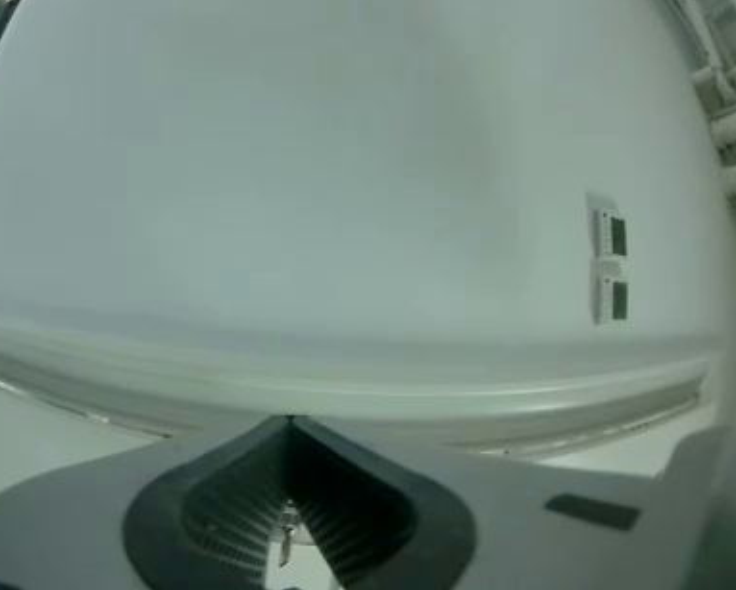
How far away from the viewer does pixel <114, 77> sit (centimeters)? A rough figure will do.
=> 28
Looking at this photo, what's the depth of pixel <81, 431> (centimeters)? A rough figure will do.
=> 28
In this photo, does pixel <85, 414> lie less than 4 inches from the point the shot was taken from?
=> No
